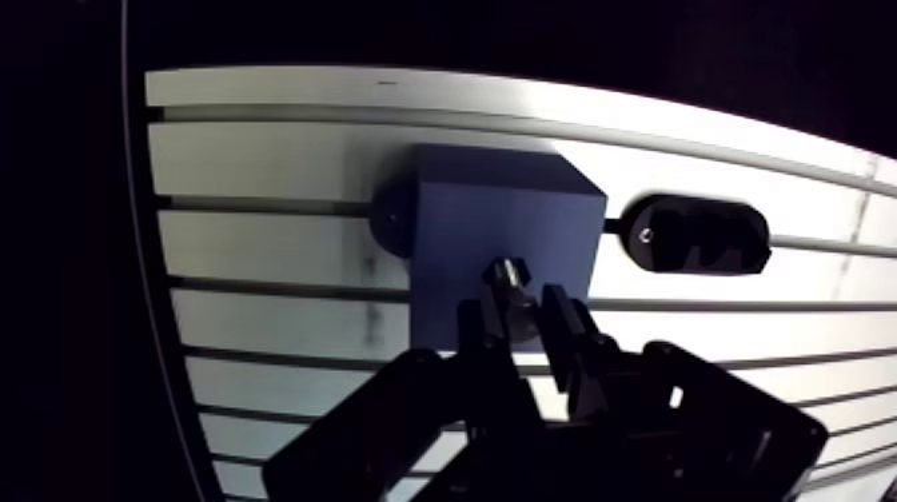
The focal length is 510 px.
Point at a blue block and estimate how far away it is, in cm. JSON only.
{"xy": [509, 203], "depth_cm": 19.3}
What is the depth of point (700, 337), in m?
0.309
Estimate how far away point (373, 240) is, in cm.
27.2
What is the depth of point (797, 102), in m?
0.243
